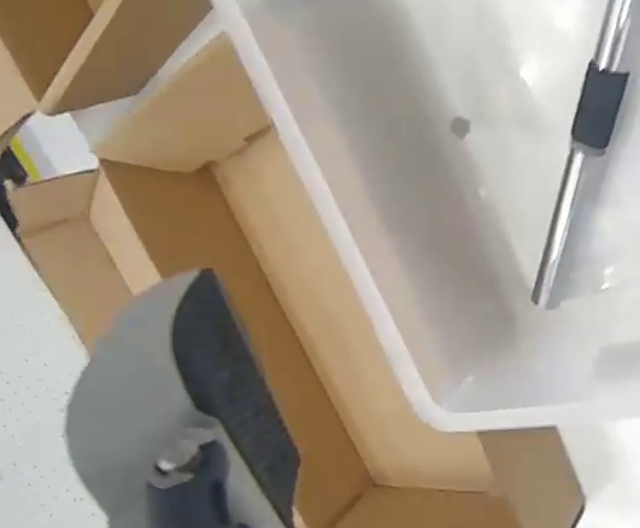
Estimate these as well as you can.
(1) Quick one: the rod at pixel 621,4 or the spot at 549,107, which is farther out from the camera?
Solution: the spot at 549,107
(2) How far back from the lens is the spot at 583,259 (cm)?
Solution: 26.8 centimeters
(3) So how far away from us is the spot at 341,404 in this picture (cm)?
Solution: 47.7 centimeters
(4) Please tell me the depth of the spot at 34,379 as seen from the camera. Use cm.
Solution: 211.2 centimeters
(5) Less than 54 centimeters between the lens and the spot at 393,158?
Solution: yes
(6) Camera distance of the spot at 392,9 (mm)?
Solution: 287 millimeters
